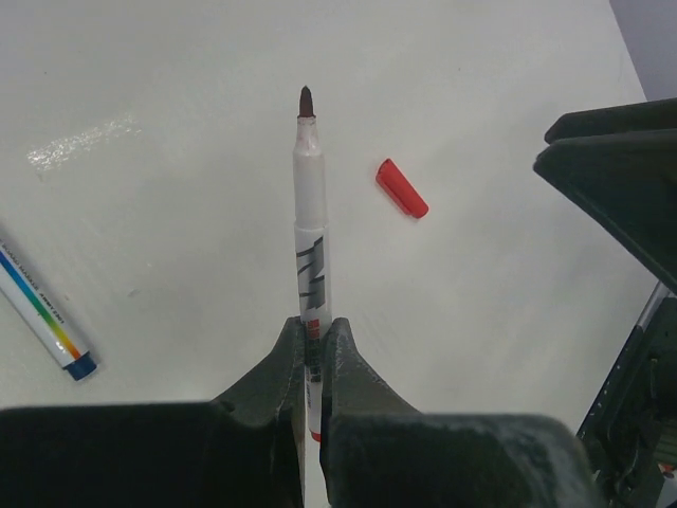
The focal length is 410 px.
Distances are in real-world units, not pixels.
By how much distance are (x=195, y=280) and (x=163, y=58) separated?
0.106 m

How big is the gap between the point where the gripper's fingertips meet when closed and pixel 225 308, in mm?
68

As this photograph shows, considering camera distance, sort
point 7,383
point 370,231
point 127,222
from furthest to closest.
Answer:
1. point 370,231
2. point 127,222
3. point 7,383

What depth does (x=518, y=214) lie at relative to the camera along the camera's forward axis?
1.064 ft

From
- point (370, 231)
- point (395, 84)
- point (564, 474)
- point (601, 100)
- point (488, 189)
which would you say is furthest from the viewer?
point (601, 100)

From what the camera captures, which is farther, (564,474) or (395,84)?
(395,84)

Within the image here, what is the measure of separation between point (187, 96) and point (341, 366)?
0.530 feet

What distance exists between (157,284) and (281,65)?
0.135 meters

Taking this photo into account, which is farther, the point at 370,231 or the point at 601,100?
the point at 601,100

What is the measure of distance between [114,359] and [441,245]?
199 millimetres

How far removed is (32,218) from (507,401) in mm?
300

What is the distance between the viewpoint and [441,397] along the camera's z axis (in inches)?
10.31

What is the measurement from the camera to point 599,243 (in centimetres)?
38.6

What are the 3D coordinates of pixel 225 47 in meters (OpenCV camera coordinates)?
(-0.061, -0.108, 0.210)

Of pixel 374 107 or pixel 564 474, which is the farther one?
pixel 374 107

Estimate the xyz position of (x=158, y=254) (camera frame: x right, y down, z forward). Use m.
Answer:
(-0.083, -0.001, 0.183)

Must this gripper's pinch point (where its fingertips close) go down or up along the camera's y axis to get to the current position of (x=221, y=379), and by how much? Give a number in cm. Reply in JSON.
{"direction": "down", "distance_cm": 3.2}

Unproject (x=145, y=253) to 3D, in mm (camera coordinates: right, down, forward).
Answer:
(-87, -2, 180)

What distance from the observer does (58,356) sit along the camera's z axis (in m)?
0.154

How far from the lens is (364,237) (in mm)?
243

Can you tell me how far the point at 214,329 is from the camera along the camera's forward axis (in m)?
0.192

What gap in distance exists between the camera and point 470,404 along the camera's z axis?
0.275 m

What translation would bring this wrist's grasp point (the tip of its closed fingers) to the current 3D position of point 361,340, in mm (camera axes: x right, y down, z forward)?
(18, 22, 86)

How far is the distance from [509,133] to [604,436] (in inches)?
10.45

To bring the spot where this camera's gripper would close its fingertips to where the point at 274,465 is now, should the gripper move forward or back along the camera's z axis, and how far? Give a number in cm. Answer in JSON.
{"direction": "back", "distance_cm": 9.9}

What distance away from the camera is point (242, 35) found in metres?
0.215

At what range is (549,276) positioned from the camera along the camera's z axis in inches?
13.29
